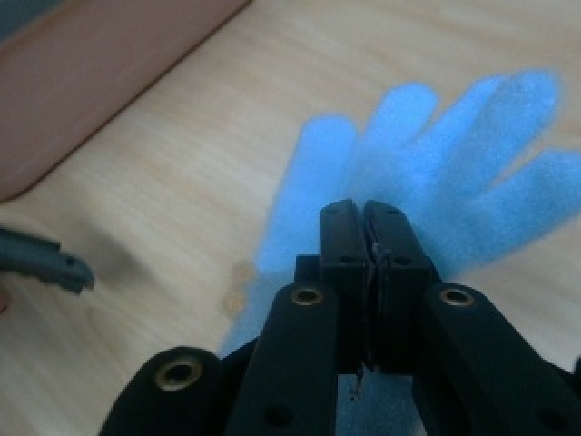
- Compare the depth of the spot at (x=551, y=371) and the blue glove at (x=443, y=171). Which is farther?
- The blue glove at (x=443, y=171).
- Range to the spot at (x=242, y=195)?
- About 21.7cm.
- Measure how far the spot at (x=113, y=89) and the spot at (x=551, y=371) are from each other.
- About 26.3cm.
